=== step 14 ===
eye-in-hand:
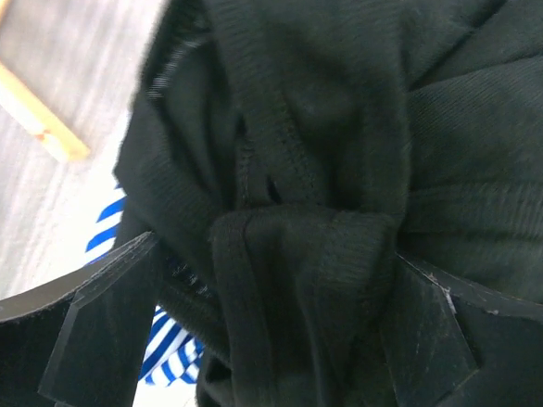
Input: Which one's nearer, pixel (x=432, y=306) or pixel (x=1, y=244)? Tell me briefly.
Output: Looks like pixel (x=432, y=306).
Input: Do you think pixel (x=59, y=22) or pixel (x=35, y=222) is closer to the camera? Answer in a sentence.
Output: Pixel (x=59, y=22) is in front.
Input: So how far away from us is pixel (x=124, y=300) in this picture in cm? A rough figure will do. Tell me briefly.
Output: 11 cm.
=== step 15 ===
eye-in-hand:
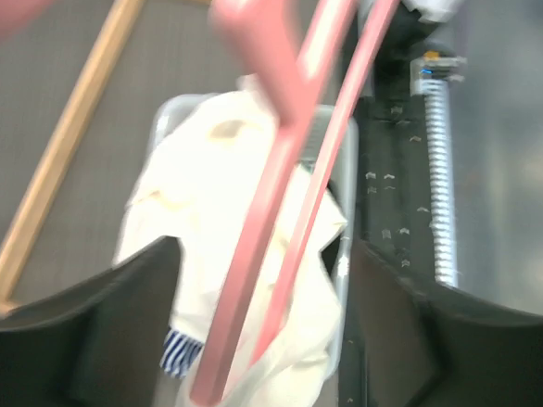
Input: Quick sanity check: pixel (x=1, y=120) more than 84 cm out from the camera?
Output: no
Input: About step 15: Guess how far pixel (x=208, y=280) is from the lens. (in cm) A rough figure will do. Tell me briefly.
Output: Close to 41 cm.
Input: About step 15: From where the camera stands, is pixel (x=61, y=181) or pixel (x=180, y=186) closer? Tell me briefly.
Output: Pixel (x=180, y=186), by the look of it.
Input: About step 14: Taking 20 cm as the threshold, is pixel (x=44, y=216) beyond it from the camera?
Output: yes
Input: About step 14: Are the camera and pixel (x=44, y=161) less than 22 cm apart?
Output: no
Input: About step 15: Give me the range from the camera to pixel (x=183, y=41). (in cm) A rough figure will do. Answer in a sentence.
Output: I'd estimate 63 cm.
